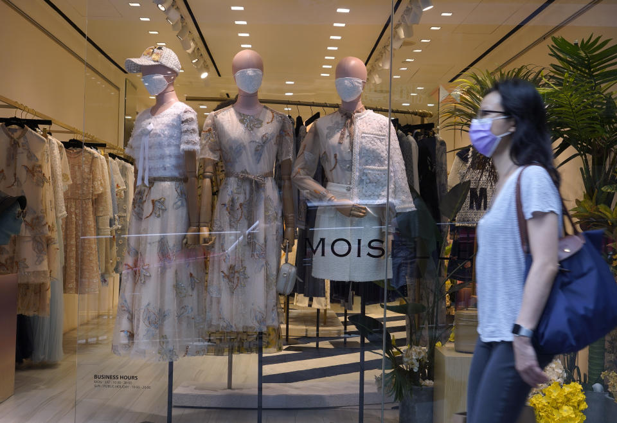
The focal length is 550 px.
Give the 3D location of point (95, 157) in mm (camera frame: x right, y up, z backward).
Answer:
(-1224, 308, -3188)

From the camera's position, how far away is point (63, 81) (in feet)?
17.4

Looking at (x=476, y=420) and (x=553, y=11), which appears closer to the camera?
(x=476, y=420)

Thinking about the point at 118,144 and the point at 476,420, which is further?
the point at 118,144

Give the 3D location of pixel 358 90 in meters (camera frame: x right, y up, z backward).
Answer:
(0.27, 0.65, -3.00)

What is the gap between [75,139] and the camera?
15.4 ft

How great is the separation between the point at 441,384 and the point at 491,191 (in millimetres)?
1066

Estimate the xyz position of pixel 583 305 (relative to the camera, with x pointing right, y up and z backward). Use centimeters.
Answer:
(74, -25, -148)

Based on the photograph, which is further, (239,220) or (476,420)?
(239,220)

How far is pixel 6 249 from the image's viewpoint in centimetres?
406

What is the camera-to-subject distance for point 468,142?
293cm

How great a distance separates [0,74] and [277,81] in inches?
105

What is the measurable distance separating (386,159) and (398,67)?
53 centimetres

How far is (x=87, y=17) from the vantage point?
3.07 metres

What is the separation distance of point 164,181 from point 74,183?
1.94m

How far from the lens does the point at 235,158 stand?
2.93 m

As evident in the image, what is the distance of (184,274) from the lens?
116 inches

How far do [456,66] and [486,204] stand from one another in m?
0.79

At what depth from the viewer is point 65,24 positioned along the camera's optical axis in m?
4.49

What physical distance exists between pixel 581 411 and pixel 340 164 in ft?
5.98

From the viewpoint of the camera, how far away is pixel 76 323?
5.12 meters
